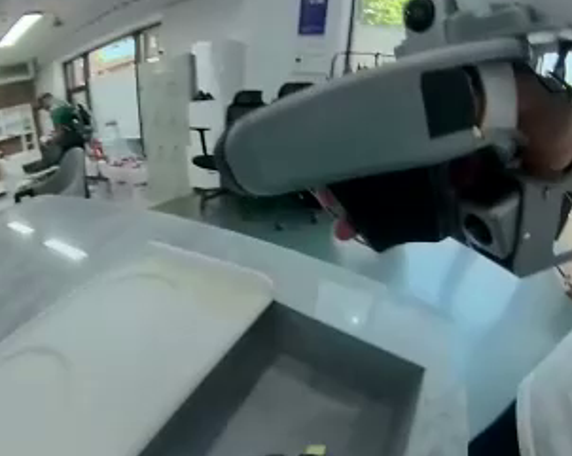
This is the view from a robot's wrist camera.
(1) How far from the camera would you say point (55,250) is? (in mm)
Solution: around 431 mm
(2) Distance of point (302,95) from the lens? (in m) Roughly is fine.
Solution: around 0.08 m
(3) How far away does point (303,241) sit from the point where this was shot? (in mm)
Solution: around 2284 mm
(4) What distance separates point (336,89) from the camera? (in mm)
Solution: around 76 mm
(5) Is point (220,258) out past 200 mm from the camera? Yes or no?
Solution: yes
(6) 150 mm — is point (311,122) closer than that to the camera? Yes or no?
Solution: yes
